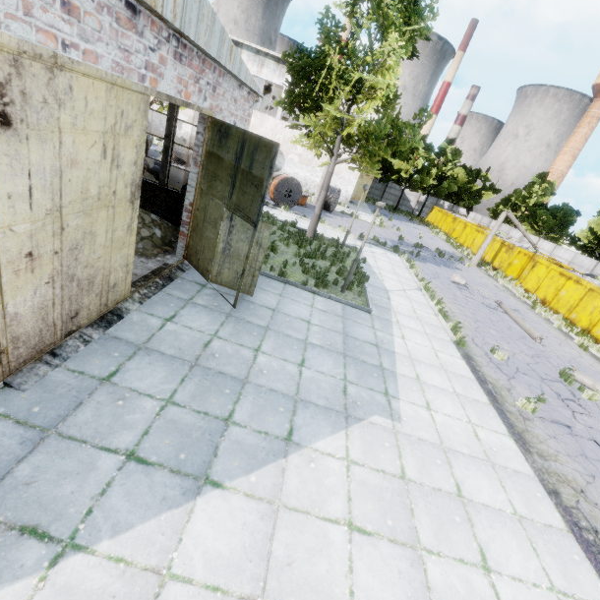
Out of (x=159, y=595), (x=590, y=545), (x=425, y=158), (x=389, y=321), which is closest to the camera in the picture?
(x=159, y=595)

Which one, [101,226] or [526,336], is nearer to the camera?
[101,226]

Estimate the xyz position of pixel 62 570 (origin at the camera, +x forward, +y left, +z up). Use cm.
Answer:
(296, 220, -252)

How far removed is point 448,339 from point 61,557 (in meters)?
10.7

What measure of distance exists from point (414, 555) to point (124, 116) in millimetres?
7403

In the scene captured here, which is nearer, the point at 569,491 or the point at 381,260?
the point at 569,491

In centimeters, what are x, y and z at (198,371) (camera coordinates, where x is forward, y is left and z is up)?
(572, 184, -129)

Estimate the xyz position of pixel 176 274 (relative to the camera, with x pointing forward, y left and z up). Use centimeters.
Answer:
(851, 331, 68)

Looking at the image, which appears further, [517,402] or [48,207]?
[517,402]

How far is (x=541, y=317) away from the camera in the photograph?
18.1 m

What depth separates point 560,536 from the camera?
506 centimetres

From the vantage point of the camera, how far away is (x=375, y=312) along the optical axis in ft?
35.3

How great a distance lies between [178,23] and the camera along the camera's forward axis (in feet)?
16.0

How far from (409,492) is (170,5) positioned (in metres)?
8.10

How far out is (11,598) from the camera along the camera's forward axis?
8.93ft

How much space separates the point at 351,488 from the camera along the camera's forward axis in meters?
4.64

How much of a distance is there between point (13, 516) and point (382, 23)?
1605 cm

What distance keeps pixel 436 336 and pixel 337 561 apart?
27.0 ft

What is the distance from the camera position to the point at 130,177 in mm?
5442

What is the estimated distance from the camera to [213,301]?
315 inches

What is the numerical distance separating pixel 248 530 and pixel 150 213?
30.2ft

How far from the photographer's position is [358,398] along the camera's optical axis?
255 inches

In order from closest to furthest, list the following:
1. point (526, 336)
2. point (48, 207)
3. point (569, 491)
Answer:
point (48, 207) < point (569, 491) < point (526, 336)
